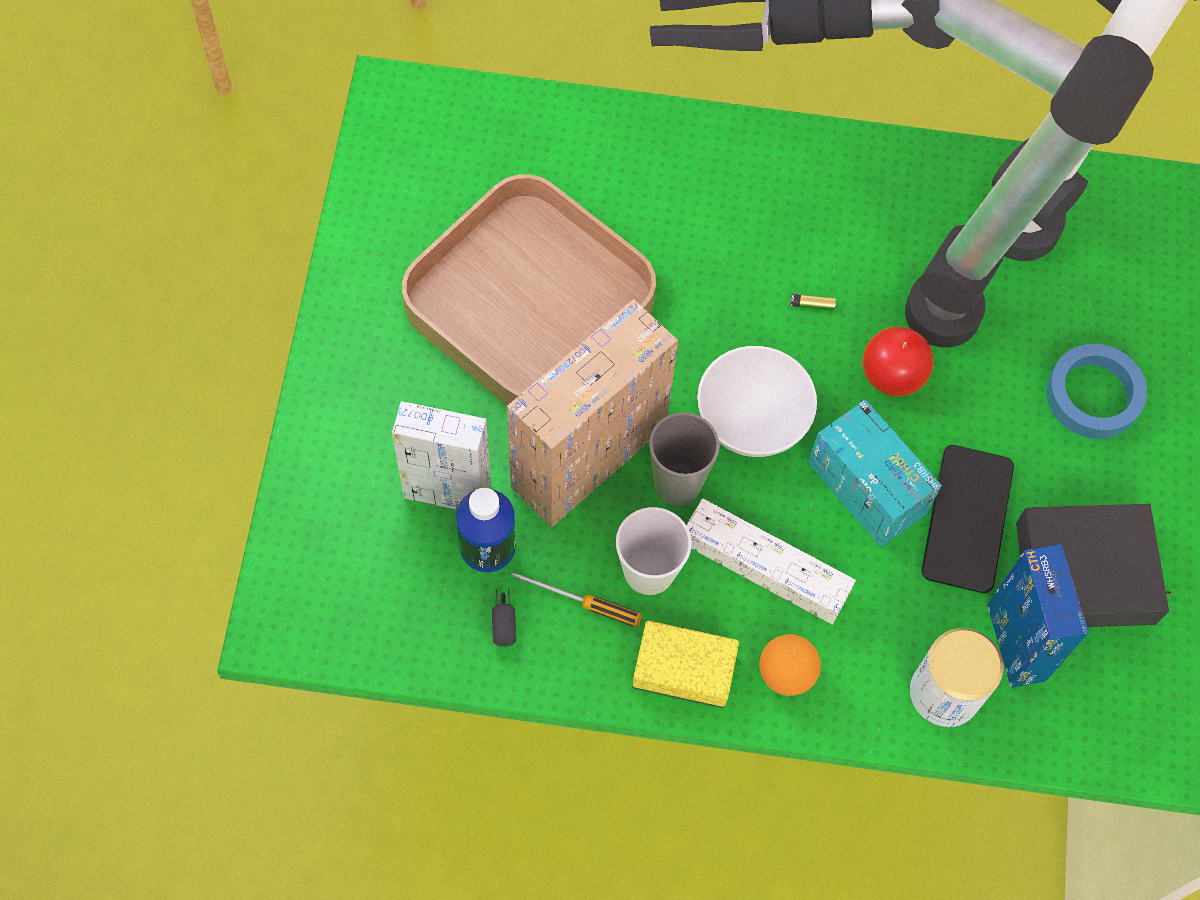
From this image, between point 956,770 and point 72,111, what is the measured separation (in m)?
2.035

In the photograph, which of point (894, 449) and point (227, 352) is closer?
point (894, 449)

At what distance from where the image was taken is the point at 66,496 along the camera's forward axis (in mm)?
2895

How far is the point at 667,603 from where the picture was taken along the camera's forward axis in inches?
76.40

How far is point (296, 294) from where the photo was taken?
304.8cm

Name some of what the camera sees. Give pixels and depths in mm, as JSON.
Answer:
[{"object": "bottle", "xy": [486, 530], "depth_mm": 1860}, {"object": "box", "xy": [1037, 616], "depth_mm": 1790}]

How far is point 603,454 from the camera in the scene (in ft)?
6.294

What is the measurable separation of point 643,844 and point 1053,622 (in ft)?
3.570

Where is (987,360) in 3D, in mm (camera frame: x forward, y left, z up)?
(2065, -434, 100)

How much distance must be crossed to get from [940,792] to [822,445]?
991 mm

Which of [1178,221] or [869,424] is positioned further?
[1178,221]

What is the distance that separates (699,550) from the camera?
77.05 inches

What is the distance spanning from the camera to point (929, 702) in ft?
6.072

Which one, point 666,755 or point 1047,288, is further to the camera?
point 666,755

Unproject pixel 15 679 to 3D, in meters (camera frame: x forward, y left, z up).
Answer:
(2.776, 0.881, -0.346)

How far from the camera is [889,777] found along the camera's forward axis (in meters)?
2.752

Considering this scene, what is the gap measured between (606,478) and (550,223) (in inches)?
12.71

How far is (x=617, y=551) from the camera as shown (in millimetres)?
1871
